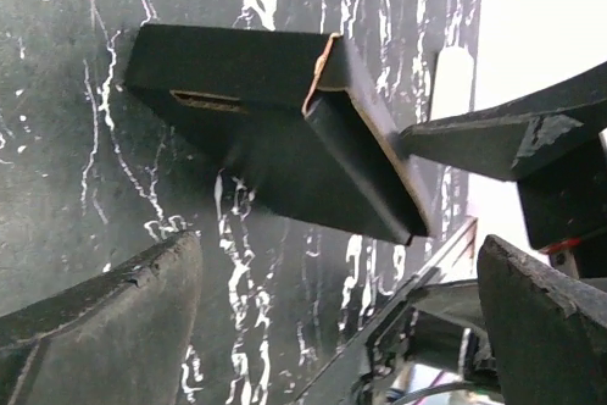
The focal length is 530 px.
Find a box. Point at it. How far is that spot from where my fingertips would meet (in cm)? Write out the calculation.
Where the fingertips would meet: pixel (336, 240), depth ≈ 14.9 cm
Box: pixel (265, 111), depth ≈ 16.5 cm
Forward = object depth - fingertip depth = 16.5 - 14.9 = 1.6 cm
Right of the fingertips ≈ -2.3 cm
Down from the fingertips ≈ -3.8 cm
Total distance = sqrt(forward^2 + right^2 + down^2) = sqrt(1.6^2 + (-2.3)^2 + (-3.8)^2) = 4.7 cm
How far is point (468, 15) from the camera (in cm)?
62.9
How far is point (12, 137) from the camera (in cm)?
15.5
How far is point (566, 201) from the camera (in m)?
0.242
